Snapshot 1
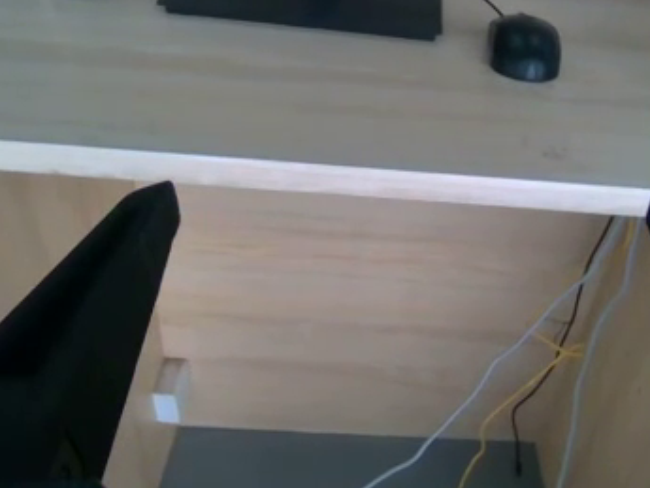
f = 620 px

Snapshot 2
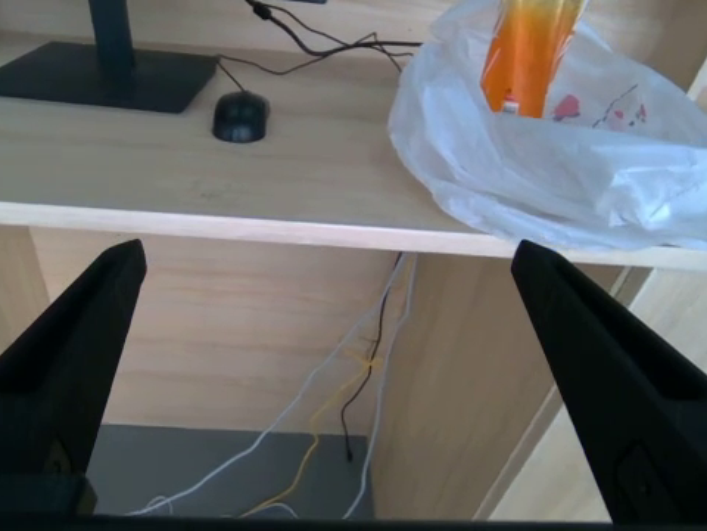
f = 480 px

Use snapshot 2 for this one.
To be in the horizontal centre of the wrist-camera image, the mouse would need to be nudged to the right.
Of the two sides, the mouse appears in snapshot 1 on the right.
